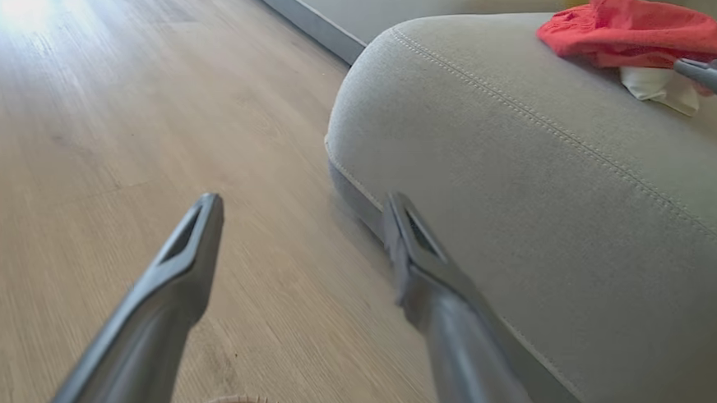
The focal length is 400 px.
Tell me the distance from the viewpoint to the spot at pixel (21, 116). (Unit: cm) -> 62.8 centimetres
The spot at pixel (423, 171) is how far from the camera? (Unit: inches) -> 20.4 inches
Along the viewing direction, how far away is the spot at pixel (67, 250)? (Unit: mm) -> 505 millimetres
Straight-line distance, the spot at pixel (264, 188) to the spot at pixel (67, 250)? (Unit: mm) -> 307 millimetres
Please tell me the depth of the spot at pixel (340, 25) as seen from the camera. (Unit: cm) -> 105.4 centimetres
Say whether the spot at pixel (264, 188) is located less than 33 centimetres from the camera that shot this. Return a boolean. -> False
